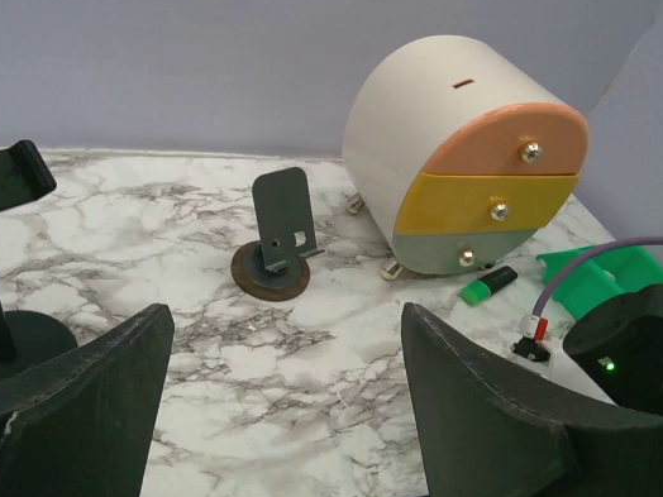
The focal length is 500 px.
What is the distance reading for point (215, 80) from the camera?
25.84 inches

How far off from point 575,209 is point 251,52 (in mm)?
609

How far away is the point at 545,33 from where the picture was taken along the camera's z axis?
761 millimetres

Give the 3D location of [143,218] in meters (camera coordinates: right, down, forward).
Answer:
(-0.230, -0.037, 0.597)

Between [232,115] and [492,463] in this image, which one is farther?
[232,115]

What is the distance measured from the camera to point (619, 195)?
0.877 meters

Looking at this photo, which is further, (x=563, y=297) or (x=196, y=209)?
(x=563, y=297)

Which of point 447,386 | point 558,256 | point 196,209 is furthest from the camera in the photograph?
point 558,256

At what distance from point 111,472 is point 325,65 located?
662mm

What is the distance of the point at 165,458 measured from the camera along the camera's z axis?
405mm

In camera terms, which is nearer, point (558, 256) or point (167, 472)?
point (167, 472)

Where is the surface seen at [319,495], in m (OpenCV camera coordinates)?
(-0.010, 0.211, 0.420)

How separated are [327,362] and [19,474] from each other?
1.506 ft

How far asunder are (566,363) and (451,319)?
22.1 centimetres

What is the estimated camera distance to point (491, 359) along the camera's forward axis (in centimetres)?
10.0

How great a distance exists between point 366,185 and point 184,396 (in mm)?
317

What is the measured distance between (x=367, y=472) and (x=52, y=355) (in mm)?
300

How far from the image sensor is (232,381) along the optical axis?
18.60 inches

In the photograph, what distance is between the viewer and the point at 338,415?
477 millimetres

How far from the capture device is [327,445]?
17.84 inches

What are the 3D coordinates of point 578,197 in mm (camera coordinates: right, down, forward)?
(465, -95, 952)

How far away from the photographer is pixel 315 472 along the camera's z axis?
17.01 inches

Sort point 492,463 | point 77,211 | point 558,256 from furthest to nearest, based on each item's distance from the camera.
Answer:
point 558,256 → point 77,211 → point 492,463
